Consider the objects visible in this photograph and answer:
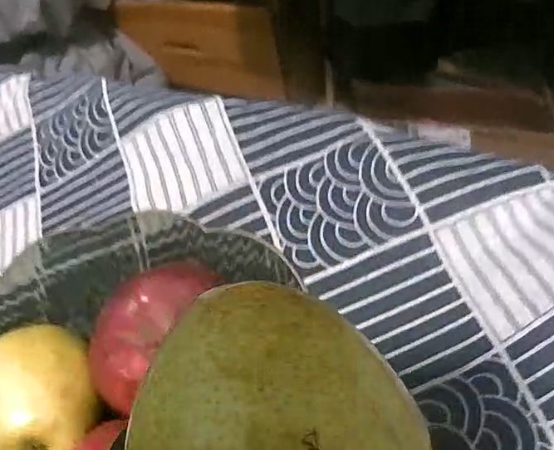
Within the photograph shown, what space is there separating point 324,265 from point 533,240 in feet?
0.34

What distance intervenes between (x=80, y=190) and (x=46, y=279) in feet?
0.23

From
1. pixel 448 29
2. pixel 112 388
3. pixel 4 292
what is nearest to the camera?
pixel 112 388

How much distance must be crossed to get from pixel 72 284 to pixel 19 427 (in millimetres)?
118

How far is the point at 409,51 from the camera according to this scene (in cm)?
70.2

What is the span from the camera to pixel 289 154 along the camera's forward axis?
0.29 meters

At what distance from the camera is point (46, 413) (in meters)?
0.18

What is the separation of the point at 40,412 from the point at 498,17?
580 mm

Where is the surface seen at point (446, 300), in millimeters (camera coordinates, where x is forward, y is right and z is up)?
(223, 77, -33)

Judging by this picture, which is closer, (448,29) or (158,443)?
(158,443)

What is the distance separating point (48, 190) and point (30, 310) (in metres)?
0.10

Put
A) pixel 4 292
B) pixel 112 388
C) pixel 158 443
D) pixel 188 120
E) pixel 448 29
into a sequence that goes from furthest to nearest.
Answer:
pixel 448 29, pixel 188 120, pixel 4 292, pixel 112 388, pixel 158 443

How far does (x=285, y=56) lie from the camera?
0.76 metres

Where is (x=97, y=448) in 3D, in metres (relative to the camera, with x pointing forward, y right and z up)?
(0.151, -0.060, -0.072)

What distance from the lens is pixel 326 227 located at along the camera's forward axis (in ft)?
0.86

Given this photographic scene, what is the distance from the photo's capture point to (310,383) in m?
0.08

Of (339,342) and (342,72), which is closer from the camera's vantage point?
(339,342)

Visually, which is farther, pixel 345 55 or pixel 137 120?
pixel 345 55

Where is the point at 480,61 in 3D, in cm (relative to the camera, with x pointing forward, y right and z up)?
(69.4, 29.6, 25.1)

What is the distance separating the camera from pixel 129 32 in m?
0.86

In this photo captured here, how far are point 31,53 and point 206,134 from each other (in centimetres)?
58.4

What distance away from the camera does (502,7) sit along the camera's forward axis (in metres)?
0.49

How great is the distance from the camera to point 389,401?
0.08 meters
